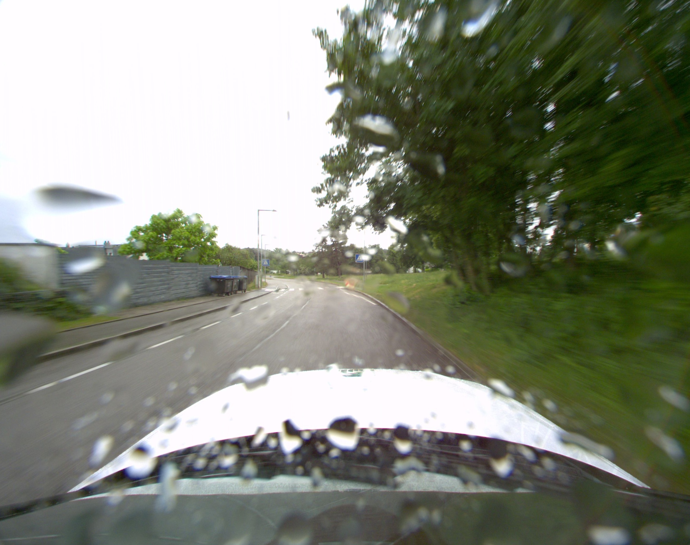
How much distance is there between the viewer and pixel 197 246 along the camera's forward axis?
70.4 ft

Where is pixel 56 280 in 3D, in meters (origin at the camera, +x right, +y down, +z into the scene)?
(-8.92, 0.28, 7.85)

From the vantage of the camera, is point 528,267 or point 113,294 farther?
point 113,294

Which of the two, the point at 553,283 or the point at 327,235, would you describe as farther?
the point at 327,235

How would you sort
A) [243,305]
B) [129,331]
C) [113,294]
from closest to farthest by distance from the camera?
[129,331] → [113,294] → [243,305]

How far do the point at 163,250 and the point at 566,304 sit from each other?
77.7ft

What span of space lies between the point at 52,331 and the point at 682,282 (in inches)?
480

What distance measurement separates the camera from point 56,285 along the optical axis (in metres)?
7.85

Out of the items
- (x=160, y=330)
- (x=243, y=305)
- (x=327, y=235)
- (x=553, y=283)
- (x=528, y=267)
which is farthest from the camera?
(x=327, y=235)

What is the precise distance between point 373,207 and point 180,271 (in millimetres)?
11786

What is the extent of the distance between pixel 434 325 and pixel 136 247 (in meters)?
21.1

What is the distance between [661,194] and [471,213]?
170 inches

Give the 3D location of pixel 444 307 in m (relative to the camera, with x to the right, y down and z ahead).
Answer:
(2.92, 1.11, 7.91)

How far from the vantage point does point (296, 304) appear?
12.9 m

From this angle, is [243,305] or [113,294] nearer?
[113,294]

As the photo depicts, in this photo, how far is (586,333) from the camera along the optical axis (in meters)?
4.01

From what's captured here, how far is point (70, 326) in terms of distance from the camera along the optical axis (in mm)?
7098

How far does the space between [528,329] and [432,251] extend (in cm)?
3400

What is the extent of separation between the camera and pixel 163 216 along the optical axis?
20.1 m

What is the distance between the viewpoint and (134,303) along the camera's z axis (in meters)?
10.9

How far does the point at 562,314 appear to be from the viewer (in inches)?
193

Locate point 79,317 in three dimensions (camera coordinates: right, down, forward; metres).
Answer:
(-8.29, 1.41, 7.93)

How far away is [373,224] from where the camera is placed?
418 inches
